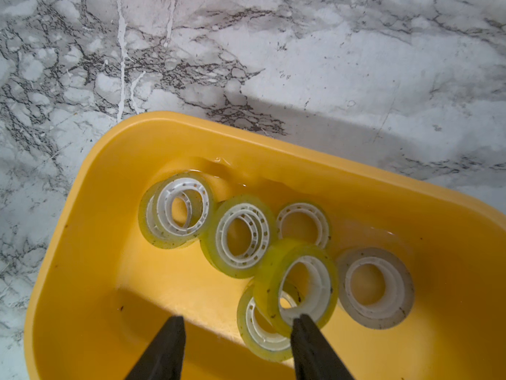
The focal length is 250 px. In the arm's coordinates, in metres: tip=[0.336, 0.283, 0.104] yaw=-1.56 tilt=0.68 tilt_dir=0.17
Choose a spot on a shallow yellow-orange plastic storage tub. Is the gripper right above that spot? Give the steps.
Shallow yellow-orange plastic storage tub: at (469, 359)
Going straight down, the gripper lands at: (253, 303)
Gap right in the image ≈ 0.118 m
Gap up in the image ≈ -0.023 m
Image right, in the arm's axes = (cos(yaw), sin(yaw)) = (cos(-1.56), sin(-1.56)) = (0.011, -1.000)
Image up, in the arm's axes = (-sin(yaw), cos(yaw)) = (1.000, 0.011)
Move = gap right * image right + gap up * image up = 0.118 * (0.011, -1.000) + (-0.023) * (1.000, 0.011) = (-0.022, -0.118) m
New position = tip + move = (0.336, 0.283) + (-0.022, -0.118) = (0.314, 0.165) m
Length of the move = sqrt((-0.022)^2 + (-0.118)^2) = 0.120 m
Lined up (within 0.02 m)? 0.120 >= 0.02, so no
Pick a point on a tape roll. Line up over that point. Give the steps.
Tape roll: at (289, 251)
Going straight down, the gripper lands at: (253, 303)
Gap right in the image ≈ 0.022 m
Gap up in the image ≈ 0.030 m
Image right, in the arm's axes = (cos(yaw), sin(yaw)) = (cos(-1.56), sin(-1.56)) = (0.011, -1.000)
Image up, in the arm's axes = (-sin(yaw), cos(yaw)) = (1.000, 0.011)
Move = gap right * image right + gap up * image up = 0.022 * (0.011, -1.000) + 0.030 * (1.000, 0.011) = (0.030, -0.022) m
New position = tip + move = (0.336, 0.283) + (0.030, -0.022) = (0.366, 0.261) m
Length of the move = sqrt(0.030^2 + (-0.022)^2) = 0.037 m
Lined up to begin with (within 0.02 m)? 0.037 >= 0.02, so no
